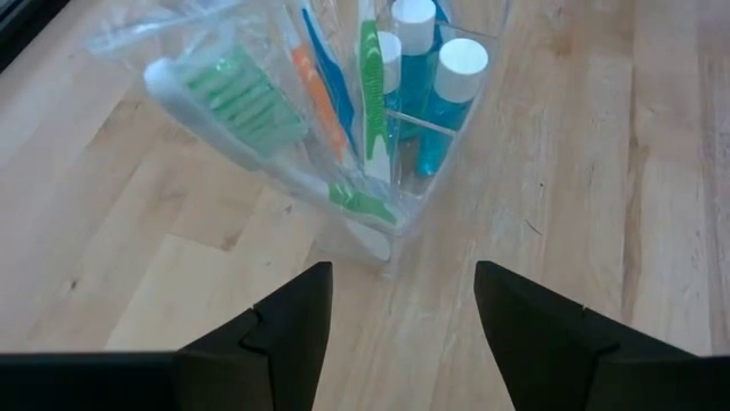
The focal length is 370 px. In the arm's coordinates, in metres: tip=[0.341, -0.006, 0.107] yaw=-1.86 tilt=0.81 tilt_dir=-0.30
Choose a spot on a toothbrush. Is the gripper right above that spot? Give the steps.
Toothbrush: pixel (321, 95)
Going straight down, the gripper lands at: (385, 331)
Gap right in the picture ≈ -0.031 m
Gap up in the picture ≈ 0.091 m
Picture right, in the arm's axes = (cos(yaw), sin(yaw)) = (cos(-1.86), sin(-1.86)) = (-0.285, -0.958)
Picture up, in the arm's axes = (-sin(yaw), cos(yaw)) = (0.958, -0.285)
Move = gap right × picture right + gap up × picture up = -0.031 × (-0.285, -0.958) + 0.091 × (0.958, -0.285) = (0.096, 0.004) m
Target = tip + move = (0.341, -0.006) + (0.096, 0.004) = (0.437, -0.002) m
Length of the move = √(0.096² + 0.004²) = 0.096 m
Lined up (within 0.02 m)? 0.096 ≥ 0.02, so no
